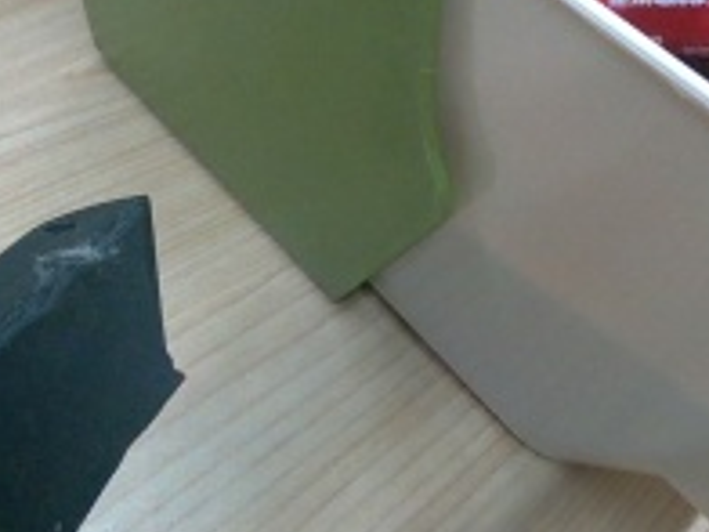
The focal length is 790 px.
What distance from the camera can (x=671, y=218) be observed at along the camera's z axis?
9.2cm

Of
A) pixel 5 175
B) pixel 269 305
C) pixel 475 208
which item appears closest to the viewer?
pixel 475 208

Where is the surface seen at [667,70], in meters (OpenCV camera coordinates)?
(0.034, -0.021, 0.081)

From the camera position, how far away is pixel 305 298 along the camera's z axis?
20.4 cm

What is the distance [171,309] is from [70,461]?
0.126 meters

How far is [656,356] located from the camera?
0.364ft

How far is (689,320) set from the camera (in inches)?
3.94

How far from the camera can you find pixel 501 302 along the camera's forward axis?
0.149 m

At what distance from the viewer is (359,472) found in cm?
17.8

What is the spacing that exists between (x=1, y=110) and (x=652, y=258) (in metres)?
0.205

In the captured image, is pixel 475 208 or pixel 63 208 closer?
pixel 475 208

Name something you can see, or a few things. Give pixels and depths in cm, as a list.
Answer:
- shallow cream plastic tray (627,269): 10.4 cm

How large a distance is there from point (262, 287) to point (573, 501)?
9.1cm

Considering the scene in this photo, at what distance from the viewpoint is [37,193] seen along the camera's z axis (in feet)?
0.727

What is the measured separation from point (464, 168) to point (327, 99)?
0.031 meters

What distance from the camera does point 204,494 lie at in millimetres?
175

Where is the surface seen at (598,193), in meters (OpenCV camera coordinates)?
(0.032, -0.010, 0.100)

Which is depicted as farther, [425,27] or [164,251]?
[164,251]
